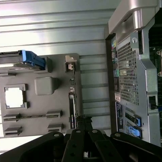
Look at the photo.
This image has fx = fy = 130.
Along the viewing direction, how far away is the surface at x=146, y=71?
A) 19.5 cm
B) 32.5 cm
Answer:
A
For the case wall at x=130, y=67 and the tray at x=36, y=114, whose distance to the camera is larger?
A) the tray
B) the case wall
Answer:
A
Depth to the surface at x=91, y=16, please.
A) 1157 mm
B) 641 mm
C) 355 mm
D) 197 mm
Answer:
C
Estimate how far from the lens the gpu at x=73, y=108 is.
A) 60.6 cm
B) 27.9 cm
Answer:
B
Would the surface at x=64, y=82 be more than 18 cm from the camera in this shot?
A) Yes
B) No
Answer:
A
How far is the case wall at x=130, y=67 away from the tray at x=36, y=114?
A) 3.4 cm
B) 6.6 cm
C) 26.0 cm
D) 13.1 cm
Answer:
C
